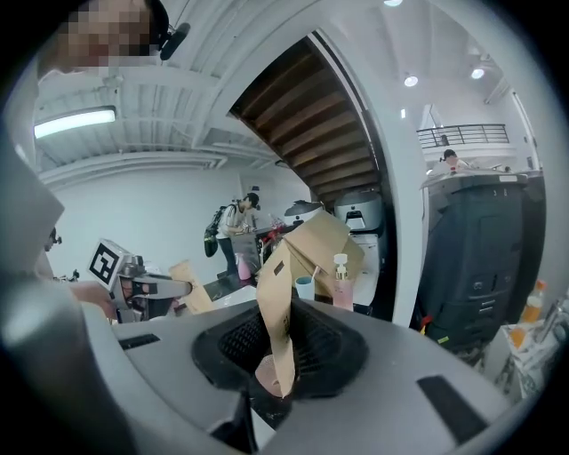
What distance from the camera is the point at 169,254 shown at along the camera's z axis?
1.86 m

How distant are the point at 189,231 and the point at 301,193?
11.081ft

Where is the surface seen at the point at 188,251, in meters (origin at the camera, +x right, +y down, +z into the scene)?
(-1.734, 0.395, 2.098)

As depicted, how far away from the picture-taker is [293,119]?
1.46 m

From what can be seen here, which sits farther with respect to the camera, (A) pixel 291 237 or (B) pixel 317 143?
(B) pixel 317 143

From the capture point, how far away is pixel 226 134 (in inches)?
75.66

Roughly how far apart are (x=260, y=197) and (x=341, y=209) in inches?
90.51

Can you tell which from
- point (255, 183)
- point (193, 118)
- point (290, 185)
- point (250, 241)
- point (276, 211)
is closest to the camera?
point (250, 241)

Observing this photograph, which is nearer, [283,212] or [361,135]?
[361,135]

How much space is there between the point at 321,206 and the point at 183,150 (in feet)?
8.69

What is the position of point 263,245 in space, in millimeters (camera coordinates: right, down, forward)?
(-188, 137, 1147)

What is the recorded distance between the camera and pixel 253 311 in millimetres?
84

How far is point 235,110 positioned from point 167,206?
1.89 metres

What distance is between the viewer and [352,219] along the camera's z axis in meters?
1.38

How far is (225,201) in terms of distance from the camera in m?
2.65

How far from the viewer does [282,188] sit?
377.6cm

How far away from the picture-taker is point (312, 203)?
1.79 metres

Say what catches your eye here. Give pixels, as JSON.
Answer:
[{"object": "brown strip", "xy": [277, 312]}]
